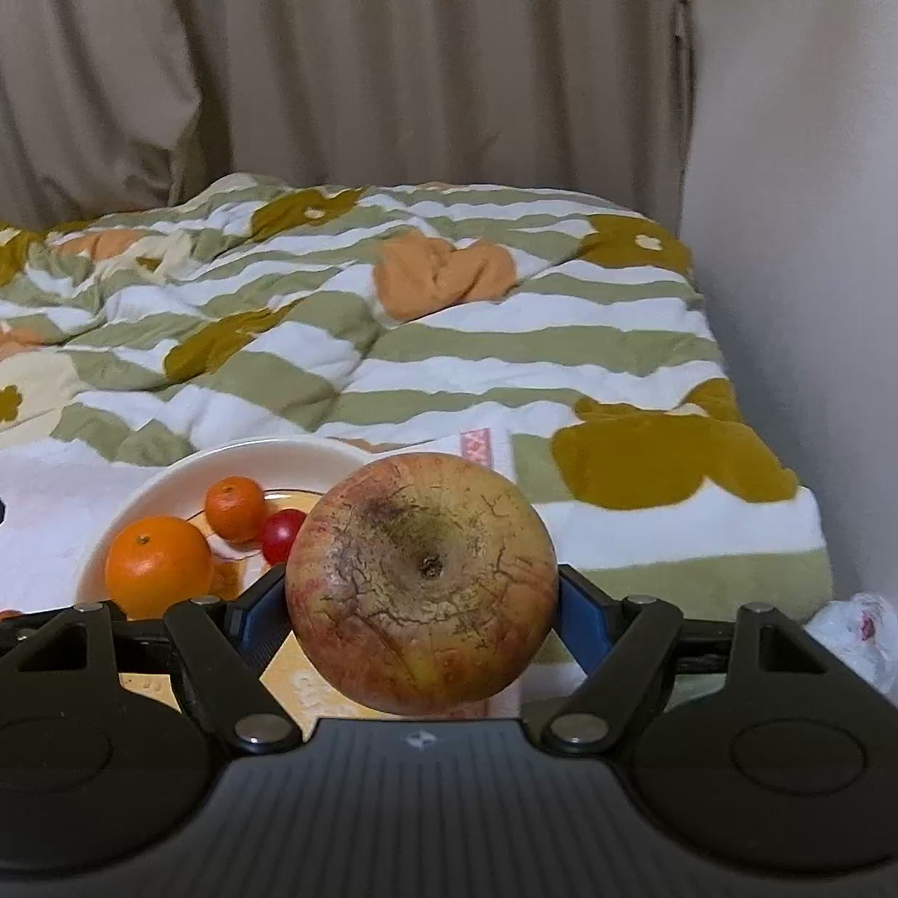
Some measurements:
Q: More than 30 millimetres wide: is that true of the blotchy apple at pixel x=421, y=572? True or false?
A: True
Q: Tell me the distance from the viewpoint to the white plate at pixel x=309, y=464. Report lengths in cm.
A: 29.4 centimetres
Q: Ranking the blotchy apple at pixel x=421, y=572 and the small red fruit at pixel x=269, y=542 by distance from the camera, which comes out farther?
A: The small red fruit
